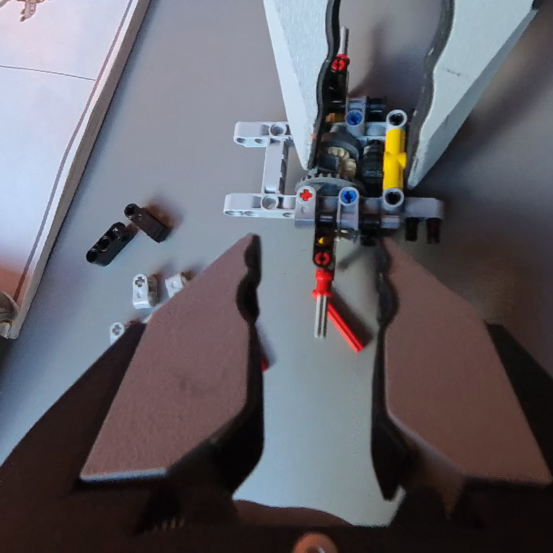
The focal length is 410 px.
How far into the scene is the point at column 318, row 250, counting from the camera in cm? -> It's 15.1 centimetres away.
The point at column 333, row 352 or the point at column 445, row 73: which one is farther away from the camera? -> Farther: the point at column 333, row 352
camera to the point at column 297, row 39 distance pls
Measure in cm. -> Its depth is about 12.2 centimetres.
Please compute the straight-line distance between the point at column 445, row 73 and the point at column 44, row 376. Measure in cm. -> About 21.3 centimetres.
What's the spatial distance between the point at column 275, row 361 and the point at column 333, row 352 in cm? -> approx 2.5 centimetres
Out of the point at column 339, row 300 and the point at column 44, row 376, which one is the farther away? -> The point at column 44, row 376 is further.
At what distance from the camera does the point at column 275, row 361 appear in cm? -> It's about 17.1 centimetres away.
